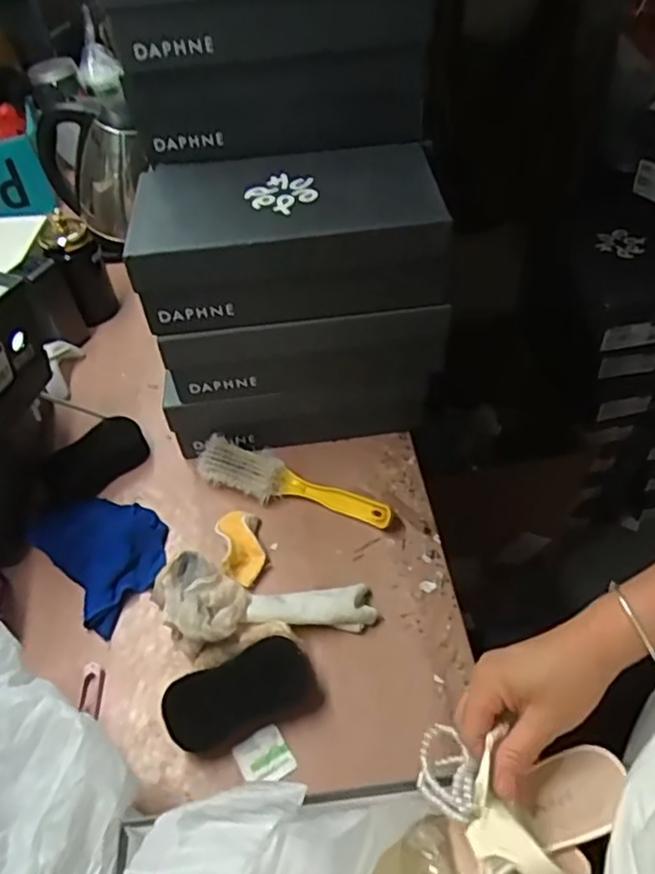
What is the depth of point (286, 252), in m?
0.62
